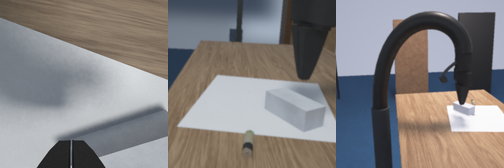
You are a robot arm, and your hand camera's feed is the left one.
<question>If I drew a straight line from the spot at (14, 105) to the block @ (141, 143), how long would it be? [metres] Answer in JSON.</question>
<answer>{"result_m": 0.114}</answer>
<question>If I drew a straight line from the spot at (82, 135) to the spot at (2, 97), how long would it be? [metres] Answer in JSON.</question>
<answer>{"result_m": 0.082}</answer>
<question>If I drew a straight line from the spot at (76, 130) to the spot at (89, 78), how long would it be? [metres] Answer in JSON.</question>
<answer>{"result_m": 0.053}</answer>
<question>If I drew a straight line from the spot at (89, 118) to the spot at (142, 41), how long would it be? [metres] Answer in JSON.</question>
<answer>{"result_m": 0.084}</answer>
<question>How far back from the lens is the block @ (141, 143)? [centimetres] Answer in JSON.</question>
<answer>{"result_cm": 16.4}</answer>
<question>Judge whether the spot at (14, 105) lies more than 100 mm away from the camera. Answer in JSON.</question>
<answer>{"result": true}</answer>
